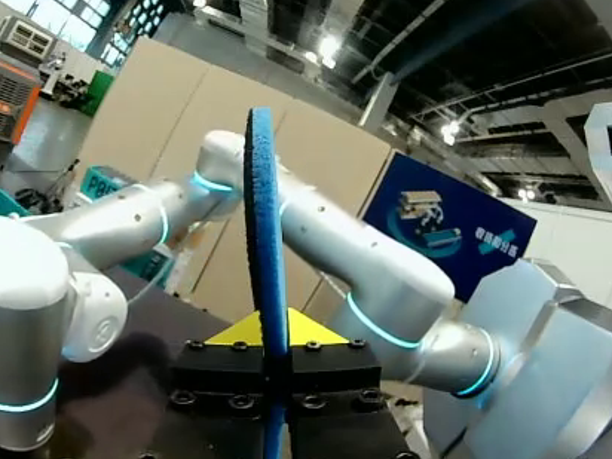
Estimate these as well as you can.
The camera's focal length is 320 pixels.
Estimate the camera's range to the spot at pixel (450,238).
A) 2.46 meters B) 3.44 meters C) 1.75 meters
C) 1.75 meters
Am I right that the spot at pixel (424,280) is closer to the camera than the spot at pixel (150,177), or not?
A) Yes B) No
A) Yes
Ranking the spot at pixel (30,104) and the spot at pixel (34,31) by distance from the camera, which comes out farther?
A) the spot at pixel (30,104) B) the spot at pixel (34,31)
A) the spot at pixel (30,104)
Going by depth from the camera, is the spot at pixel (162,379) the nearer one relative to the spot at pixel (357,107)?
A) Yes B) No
A) Yes
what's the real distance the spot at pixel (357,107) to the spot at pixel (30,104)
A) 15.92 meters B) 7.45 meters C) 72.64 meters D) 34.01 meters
B) 7.45 meters
